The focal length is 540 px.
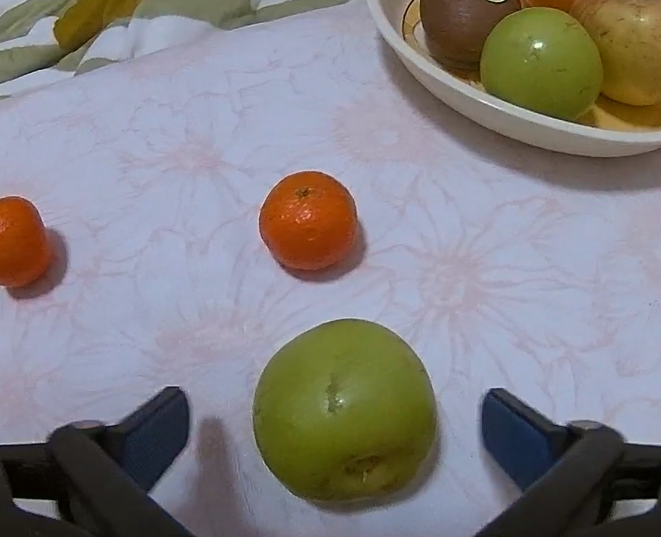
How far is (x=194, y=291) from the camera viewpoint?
8.06 inches

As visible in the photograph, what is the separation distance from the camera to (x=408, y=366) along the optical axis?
0.430 ft

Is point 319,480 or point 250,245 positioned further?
point 250,245

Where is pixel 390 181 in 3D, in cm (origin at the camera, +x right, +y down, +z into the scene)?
(2.6, -3.7, 22.8)

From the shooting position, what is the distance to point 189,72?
274mm

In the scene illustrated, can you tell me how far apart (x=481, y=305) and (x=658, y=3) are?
168 mm

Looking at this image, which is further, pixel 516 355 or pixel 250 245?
pixel 250 245

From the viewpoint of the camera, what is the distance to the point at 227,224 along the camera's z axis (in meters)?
0.220

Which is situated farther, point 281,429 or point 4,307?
point 4,307

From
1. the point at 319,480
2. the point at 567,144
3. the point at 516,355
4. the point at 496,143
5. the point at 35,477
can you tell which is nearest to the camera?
the point at 35,477

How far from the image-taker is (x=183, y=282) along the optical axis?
207mm

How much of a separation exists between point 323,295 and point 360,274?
0.054 feet

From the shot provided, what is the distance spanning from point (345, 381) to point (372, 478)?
28 millimetres

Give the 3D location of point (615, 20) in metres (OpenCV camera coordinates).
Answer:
(0.129, -0.113, 0.204)

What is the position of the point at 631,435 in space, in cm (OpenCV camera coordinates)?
(10.8, 6.0, 16.7)

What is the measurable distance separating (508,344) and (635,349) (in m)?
0.054

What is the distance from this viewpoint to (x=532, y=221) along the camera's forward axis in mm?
216

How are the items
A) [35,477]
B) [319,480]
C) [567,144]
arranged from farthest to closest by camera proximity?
[567,144], [319,480], [35,477]

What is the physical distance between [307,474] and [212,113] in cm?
18.7

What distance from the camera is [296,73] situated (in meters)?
0.268

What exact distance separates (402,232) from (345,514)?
11.0cm

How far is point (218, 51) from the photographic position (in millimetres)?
282

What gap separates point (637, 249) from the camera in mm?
206
